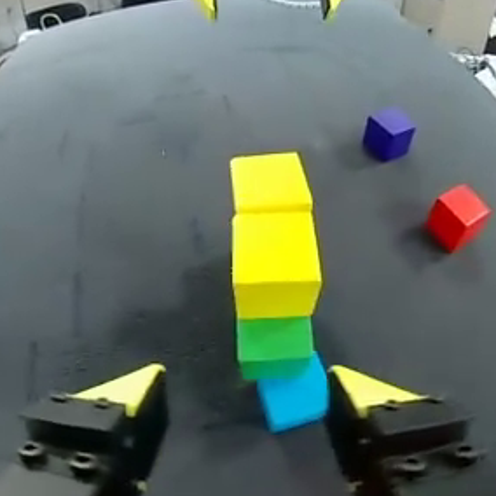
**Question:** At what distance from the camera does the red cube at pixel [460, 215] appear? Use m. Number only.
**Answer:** 0.213

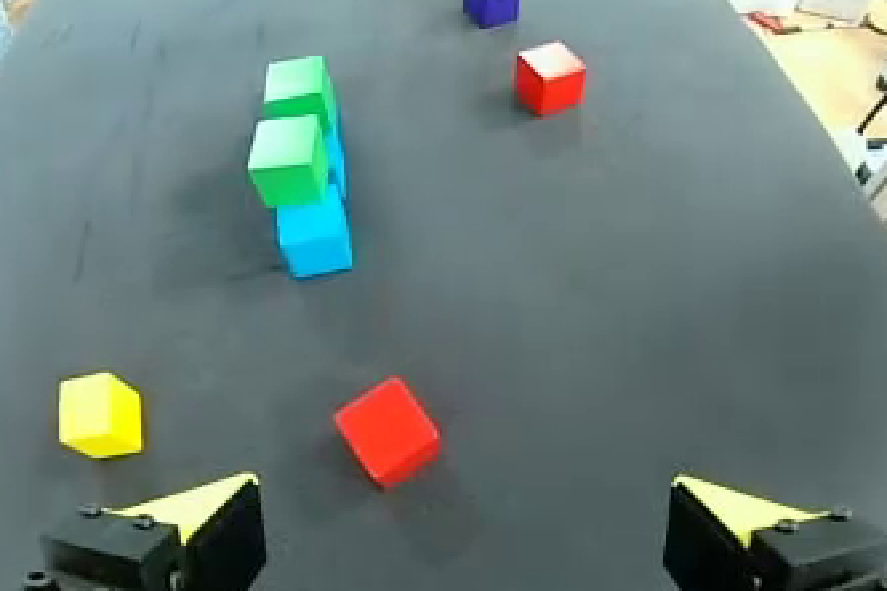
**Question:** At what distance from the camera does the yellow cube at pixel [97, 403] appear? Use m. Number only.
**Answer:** 0.205

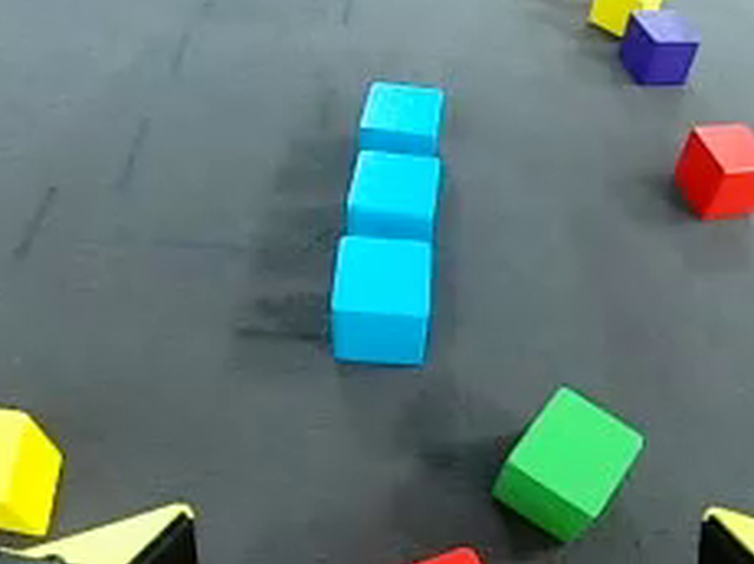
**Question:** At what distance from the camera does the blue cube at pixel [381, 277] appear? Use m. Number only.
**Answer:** 0.217

